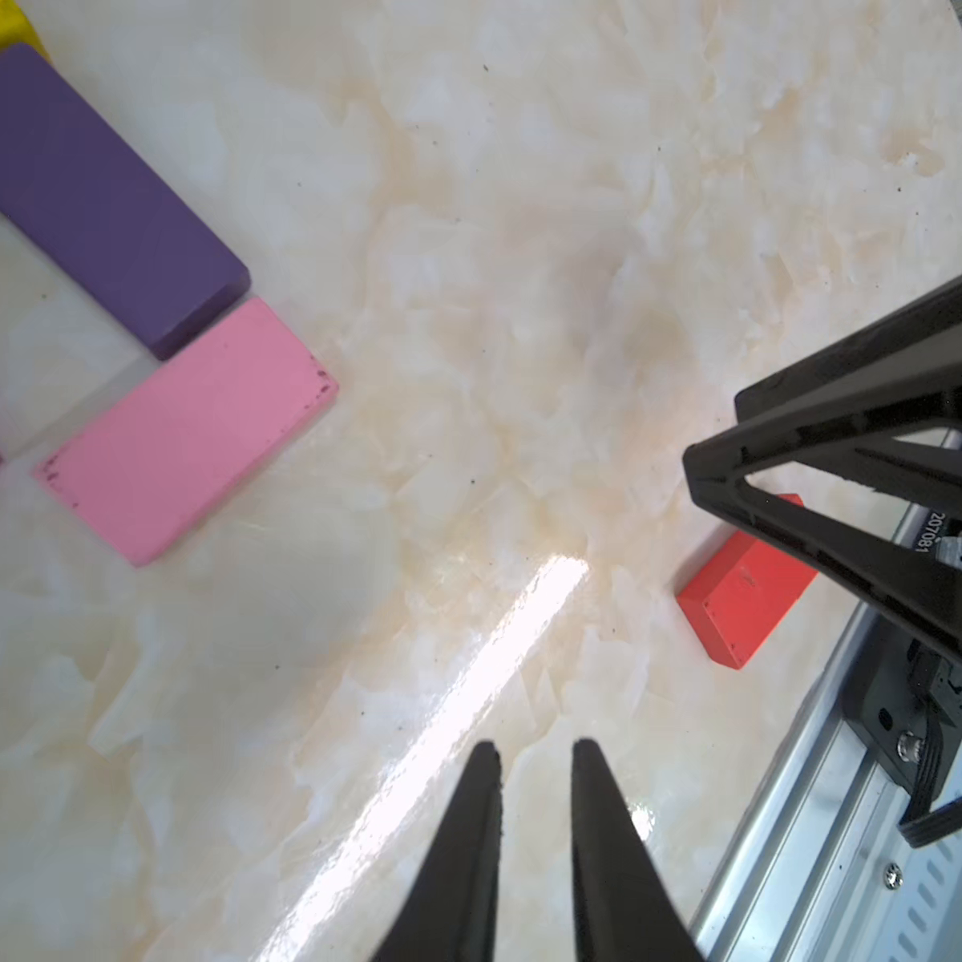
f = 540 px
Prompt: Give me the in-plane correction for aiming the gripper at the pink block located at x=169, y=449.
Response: 8.4 centimetres left / 3.6 centimetres up.

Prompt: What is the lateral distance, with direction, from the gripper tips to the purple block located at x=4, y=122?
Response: 11.3 centimetres left.

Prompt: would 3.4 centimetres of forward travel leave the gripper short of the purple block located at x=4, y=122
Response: Yes.

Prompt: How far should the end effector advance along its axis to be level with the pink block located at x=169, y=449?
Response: 4.9 centimetres.

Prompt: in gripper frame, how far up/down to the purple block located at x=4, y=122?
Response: 9.8 centimetres up.

